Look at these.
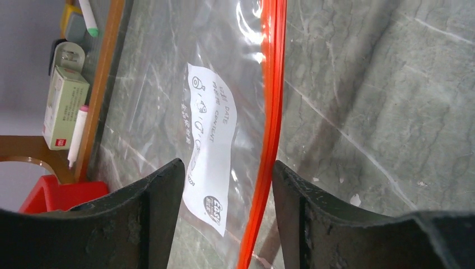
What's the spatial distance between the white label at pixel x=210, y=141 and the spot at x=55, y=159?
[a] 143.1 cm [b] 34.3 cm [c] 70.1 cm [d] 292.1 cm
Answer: [b]
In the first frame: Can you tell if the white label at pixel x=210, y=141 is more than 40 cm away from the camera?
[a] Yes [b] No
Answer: [b]
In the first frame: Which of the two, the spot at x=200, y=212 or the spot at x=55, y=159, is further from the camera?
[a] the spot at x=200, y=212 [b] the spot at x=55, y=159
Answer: [b]
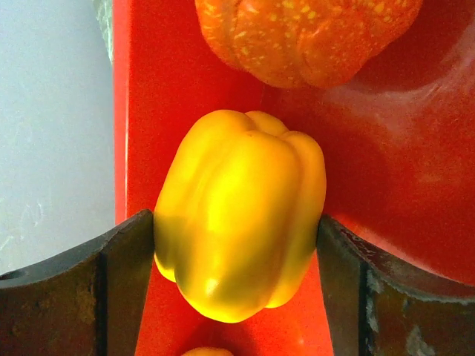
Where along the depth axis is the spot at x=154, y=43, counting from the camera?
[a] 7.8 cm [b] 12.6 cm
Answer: [b]
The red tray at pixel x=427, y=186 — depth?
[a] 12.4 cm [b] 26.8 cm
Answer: [a]
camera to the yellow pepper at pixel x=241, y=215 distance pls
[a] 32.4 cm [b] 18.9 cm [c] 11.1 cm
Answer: [c]
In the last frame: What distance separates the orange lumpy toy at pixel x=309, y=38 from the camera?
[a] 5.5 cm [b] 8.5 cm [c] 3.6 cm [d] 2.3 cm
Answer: [b]
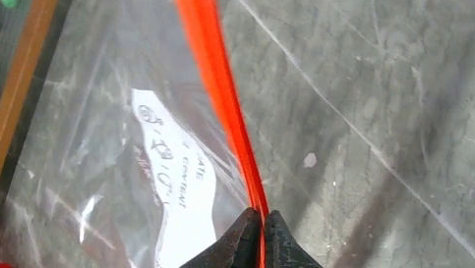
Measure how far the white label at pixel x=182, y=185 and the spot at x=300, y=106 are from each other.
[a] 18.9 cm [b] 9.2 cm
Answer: [b]
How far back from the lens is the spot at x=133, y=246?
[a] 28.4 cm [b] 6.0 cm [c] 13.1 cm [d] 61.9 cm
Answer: [a]
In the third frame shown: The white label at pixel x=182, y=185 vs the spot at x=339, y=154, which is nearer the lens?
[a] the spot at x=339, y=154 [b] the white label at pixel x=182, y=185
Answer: [a]
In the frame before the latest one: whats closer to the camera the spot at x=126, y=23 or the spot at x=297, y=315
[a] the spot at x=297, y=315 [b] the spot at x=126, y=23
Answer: [b]
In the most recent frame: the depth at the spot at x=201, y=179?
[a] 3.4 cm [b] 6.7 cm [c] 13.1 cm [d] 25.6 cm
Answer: [d]
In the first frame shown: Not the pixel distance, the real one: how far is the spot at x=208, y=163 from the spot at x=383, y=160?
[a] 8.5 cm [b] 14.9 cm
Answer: [b]
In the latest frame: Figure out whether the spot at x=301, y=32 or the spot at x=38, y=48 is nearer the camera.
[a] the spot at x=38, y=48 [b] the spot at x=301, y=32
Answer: [b]
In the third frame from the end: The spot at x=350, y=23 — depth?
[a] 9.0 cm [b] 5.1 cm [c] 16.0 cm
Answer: [c]
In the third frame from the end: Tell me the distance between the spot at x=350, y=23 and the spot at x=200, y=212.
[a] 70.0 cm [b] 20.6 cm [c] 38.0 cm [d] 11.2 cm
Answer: [b]
